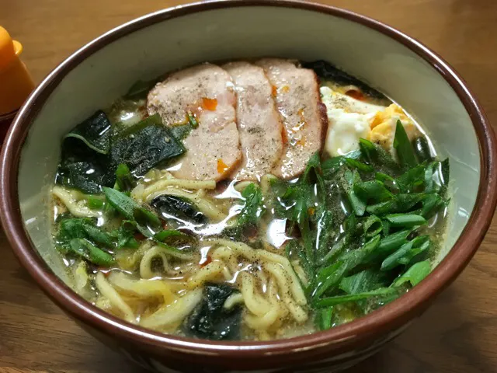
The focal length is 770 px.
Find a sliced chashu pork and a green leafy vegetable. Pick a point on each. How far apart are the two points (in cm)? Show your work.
Sliced chashu pork: pixel (296, 114), depth ≈ 34.5 cm
Green leafy vegetable: pixel (113, 152), depth ≈ 33.3 cm
Difference in the image plane ≈ 8.2 cm
Depth difference = 34.5 - 33.3 = 1.2 cm
Total distance = √(difference in the image plane² + depth difference²) = √(8.2² + 1.2²) = 8.3 cm
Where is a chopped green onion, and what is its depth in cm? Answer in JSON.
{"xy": [405, 220], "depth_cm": 29.3}
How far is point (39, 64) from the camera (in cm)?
39.6
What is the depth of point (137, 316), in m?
0.285
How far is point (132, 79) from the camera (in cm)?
35.9
